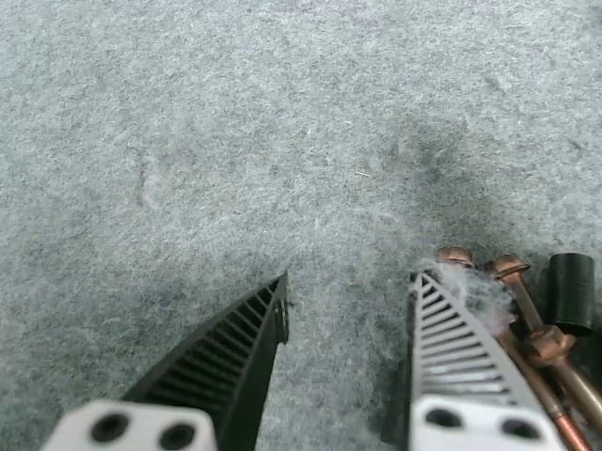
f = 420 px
Q1. Need depth of pixel (39,402) from the camera. Reply in plain English.
A1. Looks like 191 millimeters.

Q2. If you measured straight from pixel (30,406) to pixel (70,436) with a ruler, what would you get? Reply in plain English.
A2. Straight line: 154 millimeters.

Q3. Does the camera see pixel (207,287) at a greater distance than pixel (70,436)? Answer yes or no.
A3. yes

Q4. Pixel (117,163) and pixel (30,406): which one is nearer to the camera? Reply in plain English.
A4. pixel (30,406)

Q5. Check which of pixel (518,58) and pixel (559,335) is farther from the camera. Reply in plain English.
A5. Farther: pixel (518,58)

